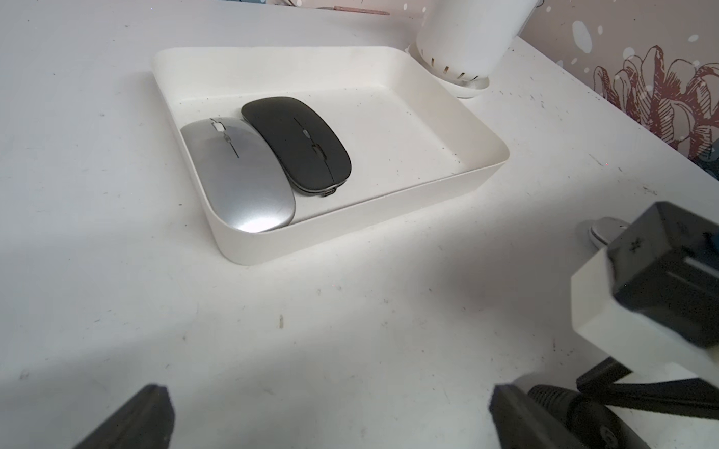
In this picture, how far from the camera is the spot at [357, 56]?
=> 36.9 cm
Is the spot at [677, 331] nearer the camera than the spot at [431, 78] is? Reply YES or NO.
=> YES
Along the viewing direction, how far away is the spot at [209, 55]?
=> 27.9 cm
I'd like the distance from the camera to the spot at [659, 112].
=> 63.8 cm
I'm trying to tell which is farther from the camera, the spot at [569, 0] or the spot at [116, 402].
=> The spot at [569, 0]
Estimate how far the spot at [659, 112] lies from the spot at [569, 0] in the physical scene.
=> 26.6 cm
